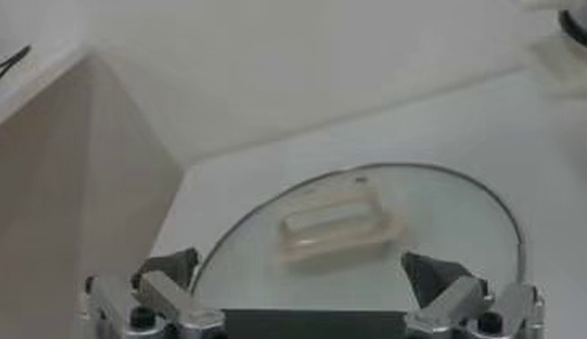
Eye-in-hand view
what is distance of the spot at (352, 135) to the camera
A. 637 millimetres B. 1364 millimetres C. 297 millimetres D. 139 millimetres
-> A
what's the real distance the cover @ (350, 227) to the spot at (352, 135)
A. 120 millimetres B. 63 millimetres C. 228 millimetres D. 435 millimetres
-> C
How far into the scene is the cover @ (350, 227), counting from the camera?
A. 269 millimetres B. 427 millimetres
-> B
